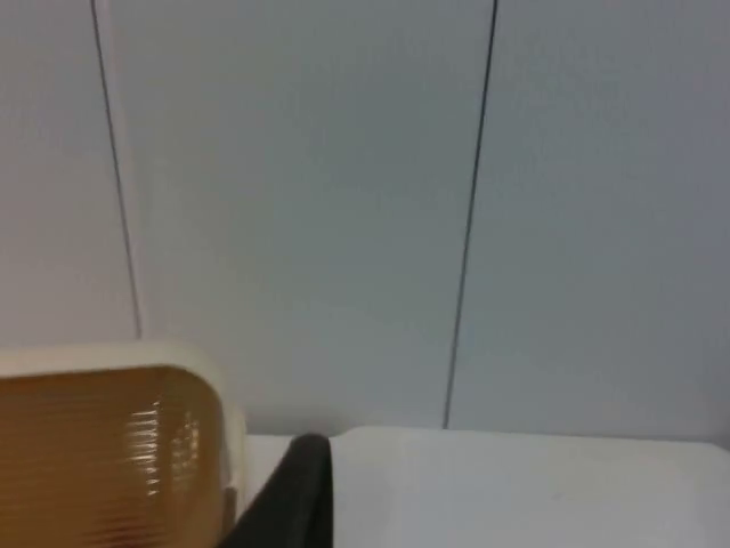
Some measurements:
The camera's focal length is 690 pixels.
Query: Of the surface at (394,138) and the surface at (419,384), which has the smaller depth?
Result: The surface at (394,138)
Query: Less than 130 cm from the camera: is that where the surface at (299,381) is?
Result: Yep
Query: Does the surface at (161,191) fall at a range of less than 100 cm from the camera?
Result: Yep
